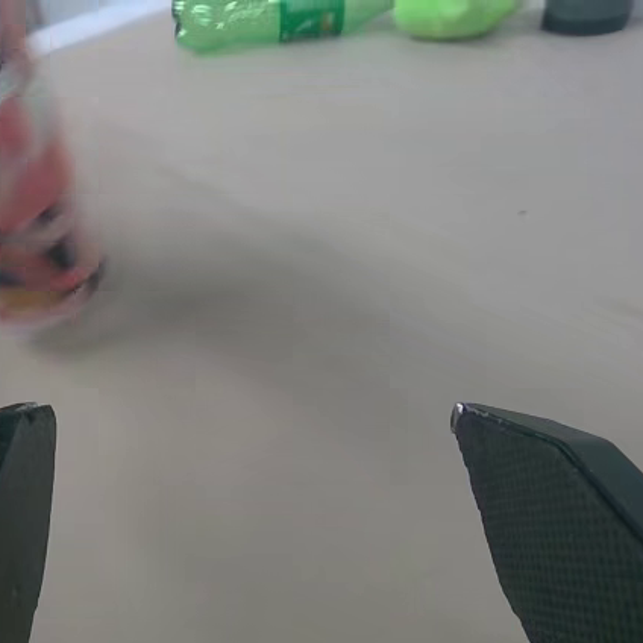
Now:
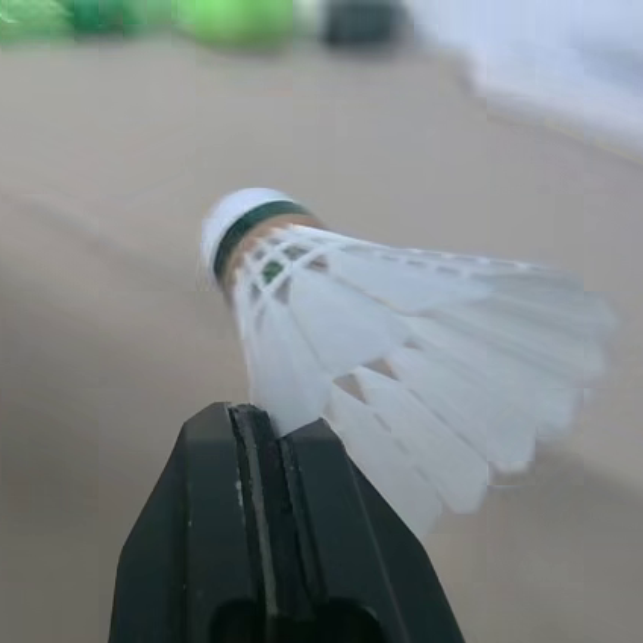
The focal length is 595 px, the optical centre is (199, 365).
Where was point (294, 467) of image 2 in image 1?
on the gripper
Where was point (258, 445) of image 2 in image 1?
on the gripper
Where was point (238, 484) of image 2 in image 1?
on the gripper
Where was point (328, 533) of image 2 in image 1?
on the gripper
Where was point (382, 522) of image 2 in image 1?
on the gripper
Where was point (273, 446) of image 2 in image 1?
on the gripper
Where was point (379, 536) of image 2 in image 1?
on the gripper
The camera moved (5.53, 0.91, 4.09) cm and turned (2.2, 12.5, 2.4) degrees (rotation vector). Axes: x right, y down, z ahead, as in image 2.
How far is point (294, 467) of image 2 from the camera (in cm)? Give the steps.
Same point in image 1: it moves with the camera, so can't triangulate
Depth by eye ~ 7.0 cm
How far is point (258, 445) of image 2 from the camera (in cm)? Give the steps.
Same point in image 1: it moves with the camera, so can't triangulate
Depth by eye ~ 7.4 cm
